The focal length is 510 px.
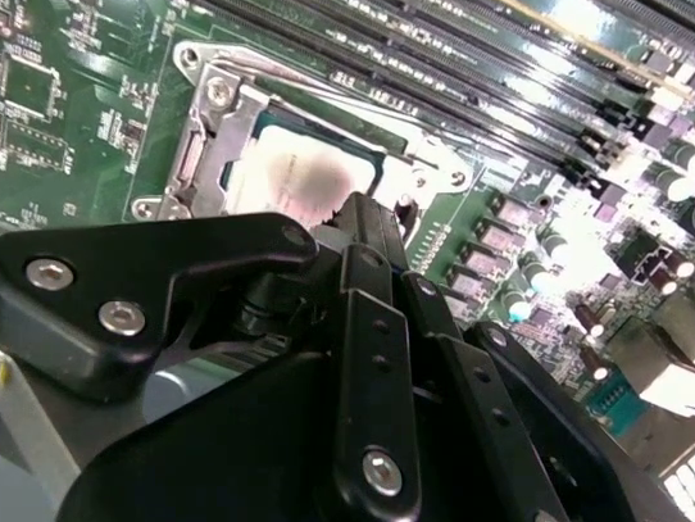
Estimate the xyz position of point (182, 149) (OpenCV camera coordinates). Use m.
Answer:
(-0.054, -0.036, 0.164)

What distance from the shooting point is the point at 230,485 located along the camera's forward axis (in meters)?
0.062

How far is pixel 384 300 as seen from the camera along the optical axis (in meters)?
0.110

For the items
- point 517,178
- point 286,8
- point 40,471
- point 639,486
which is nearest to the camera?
point 40,471

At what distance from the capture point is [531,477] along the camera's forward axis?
0.077 meters

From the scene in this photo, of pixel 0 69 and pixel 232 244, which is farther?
pixel 0 69

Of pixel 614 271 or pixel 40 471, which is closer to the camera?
pixel 40 471

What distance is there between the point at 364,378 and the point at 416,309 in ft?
0.134

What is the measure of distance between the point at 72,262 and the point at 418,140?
0.389ft

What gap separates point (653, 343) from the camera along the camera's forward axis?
19.0 cm

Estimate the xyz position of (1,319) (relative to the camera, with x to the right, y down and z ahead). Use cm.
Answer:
(-4.8, 0.8, 6.8)

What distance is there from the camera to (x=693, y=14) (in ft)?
0.475

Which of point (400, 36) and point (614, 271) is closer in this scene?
point (400, 36)

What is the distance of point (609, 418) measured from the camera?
0.720 ft

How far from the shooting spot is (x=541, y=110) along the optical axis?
0.529 ft

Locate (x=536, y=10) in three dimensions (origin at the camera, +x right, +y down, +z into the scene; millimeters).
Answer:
(55, -72, 147)

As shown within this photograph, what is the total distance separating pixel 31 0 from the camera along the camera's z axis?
14.6cm

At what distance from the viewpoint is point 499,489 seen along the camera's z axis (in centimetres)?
7.2

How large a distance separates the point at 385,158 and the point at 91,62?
0.097m

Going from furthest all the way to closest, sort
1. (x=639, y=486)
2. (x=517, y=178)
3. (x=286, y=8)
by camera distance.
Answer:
1. (x=517, y=178)
2. (x=286, y=8)
3. (x=639, y=486)

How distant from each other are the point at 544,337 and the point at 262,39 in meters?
0.155

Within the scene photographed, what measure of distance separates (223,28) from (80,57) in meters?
0.047

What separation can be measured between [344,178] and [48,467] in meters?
0.119
